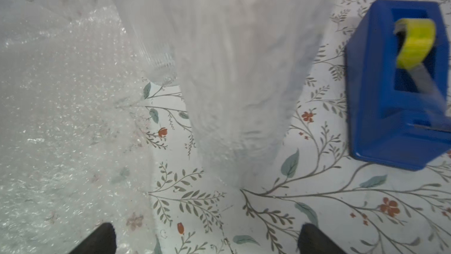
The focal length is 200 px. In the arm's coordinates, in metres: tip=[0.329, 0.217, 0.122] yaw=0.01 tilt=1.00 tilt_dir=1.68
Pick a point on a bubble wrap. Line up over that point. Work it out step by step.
Bubble wrap: pixel (39, 164)
Where the gripper would land: (225, 242)
Gap right in the picture ≈ -0.226 m
Gap up in the picture ≈ 0.076 m
Picture right, in the arm's axes = (cos(yaw), sin(yaw)) = (cos(0.01), sin(0.01)) = (1.000, 0.010)
Picture up, in the arm's axes = (-sin(yaw), cos(yaw)) = (-0.010, 1.000)
Move = gap right * picture right + gap up * picture up = -0.226 * (1.000, 0.010) + 0.076 * (-0.010, 1.000) = (-0.227, 0.074) m
New position = tip + move = (0.329, 0.217) + (-0.227, 0.074) = (0.102, 0.291) m
Length of the move = sqrt((-0.227)^2 + 0.074^2) = 0.239 m
Lined up before the move (within 0.02 m)? 0.239 >= 0.02, so no
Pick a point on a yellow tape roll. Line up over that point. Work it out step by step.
Yellow tape roll: pixel (418, 29)
Where the gripper would land: (225, 242)
Gap right in the picture ≈ 0.178 m
Gap up in the picture ≈ 0.150 m
Picture right, in the arm's axes = (cos(yaw), sin(yaw)) = (cos(0.01), sin(0.01)) = (1.000, 0.010)
Picture up, in the arm's axes = (-sin(yaw), cos(yaw)) = (-0.010, 1.000)
Move = gap right * picture right + gap up * picture up = 0.178 * (1.000, 0.010) + 0.150 * (-0.010, 1.000) = (0.176, 0.152) m
New position = tip + move = (0.329, 0.217) + (0.176, 0.152) = (0.505, 0.369) m
Length of the move = sqrt(0.176^2 + 0.152^2) = 0.233 m
Lined up before the move (within 0.02 m)? 0.233 >= 0.02, so no
